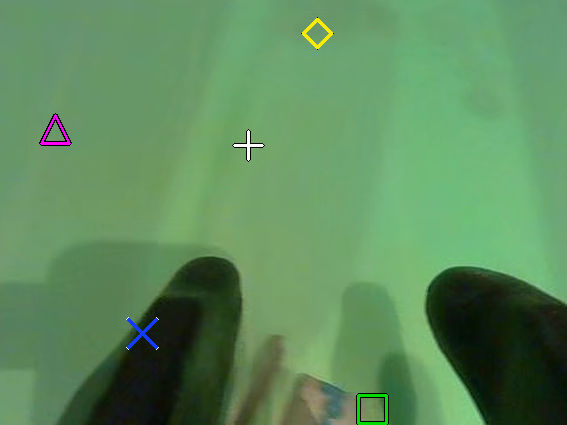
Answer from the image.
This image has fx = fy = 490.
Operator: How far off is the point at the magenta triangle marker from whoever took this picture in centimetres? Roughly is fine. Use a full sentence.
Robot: The estimated depth of the point at the magenta triangle marker from the camera is 17 cm.
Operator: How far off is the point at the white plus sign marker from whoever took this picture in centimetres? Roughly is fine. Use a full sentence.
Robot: The range from the camera to the point at the white plus sign marker is 17 cm.
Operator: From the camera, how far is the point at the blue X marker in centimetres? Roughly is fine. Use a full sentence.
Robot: Relative to the camera, the point at the blue X marker sits at a depth of 7 cm.
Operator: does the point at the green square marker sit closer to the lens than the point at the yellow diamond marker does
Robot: Yep.
